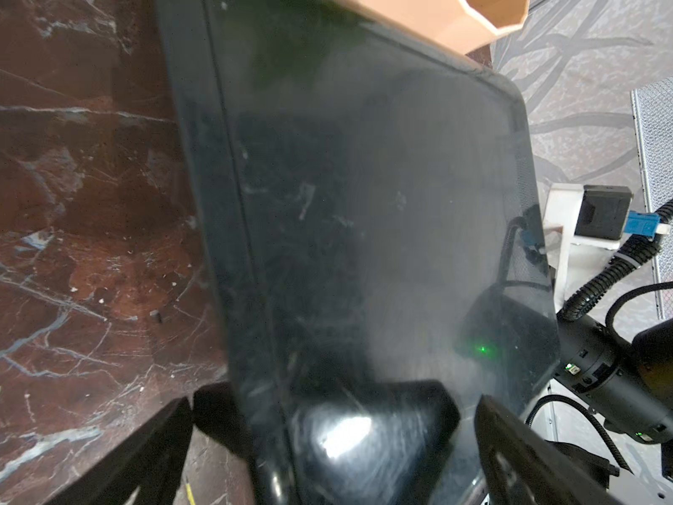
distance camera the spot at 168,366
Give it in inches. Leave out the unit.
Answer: 8
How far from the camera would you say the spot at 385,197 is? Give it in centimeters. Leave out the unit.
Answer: 10
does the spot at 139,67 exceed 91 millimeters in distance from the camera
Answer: yes
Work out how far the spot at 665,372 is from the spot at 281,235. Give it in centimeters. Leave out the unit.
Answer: 26
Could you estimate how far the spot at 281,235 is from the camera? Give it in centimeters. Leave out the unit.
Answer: 7
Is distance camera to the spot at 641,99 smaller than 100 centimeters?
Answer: yes
